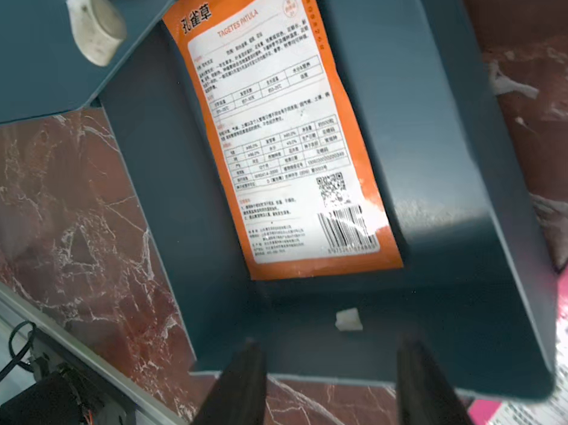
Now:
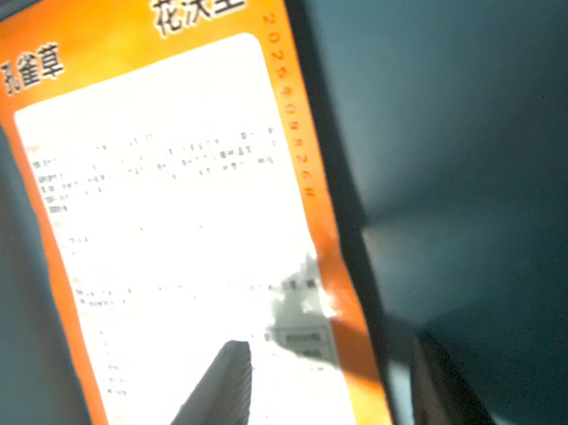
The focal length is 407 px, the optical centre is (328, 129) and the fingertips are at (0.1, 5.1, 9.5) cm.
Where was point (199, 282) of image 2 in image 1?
[275, 111]
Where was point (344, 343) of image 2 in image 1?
[344, 121]
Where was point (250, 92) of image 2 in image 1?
[293, 5]
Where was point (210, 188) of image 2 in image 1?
[279, 57]
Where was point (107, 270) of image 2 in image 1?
[233, 116]
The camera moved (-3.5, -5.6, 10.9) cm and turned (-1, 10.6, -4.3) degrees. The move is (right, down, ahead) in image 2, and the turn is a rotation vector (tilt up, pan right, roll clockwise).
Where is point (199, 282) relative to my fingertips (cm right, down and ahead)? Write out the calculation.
In image 1: (275, 111)
Lens distortion: small
With the camera's turn undone = (275, 111) rotated by (1, -10.6, 4.3) degrees = (197, 96)
Disparity in y = 96 - 282 = -186 px
Pixels from centre = 96 - 129 = -33 px
Depth = (focal length × move down - pixels from centre × move ahead) / disparity = (407 × (-5.6) - (-33) × 10.9) / (-186) = (-2279.2 - (-359.7)) / (-186) = -1919.5 / (-186) = 10.3 cm
Right of the camera ≈ -3.3 cm
Down from the camera ≈ 3.6 cm
Offset = (right, down, depth) - fingertips = (-3.3, 3.6, 10.3) - (0.1, 5.1, 9.5) = (-3.4, -1.5, 0.8) cm
Between the fingers? maybe
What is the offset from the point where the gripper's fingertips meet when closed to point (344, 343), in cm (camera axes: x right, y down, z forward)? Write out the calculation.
In image 1: (344, 121)
Lens distortion: small
With the camera's turn undone = (344, 121) rotated by (1, -10.6, 4.3) degrees = (269, 112)
Disparity in y = 112 - 343 = -231 px
Pixels from centre = 112 - 129 = -17 px
Depth = (focal length × move down - pixels from centre × move ahead) / disparity = (407 × (-5.6) - (-17) × 10.9) / (-231) = (-2279.2 - (-185.3)) / (-231) = -2093.9 / (-231) = 9.1 cm
Right of the camera ≈ 0.4 cm
Down from the camera ≈ 4.5 cm
Offset = (right, down, depth) - fingertips = (0.4, 4.5, 9.1) - (0.1, 5.1, 9.5) = (0.3, -0.6, -0.4) cm
Between the fingers? yes
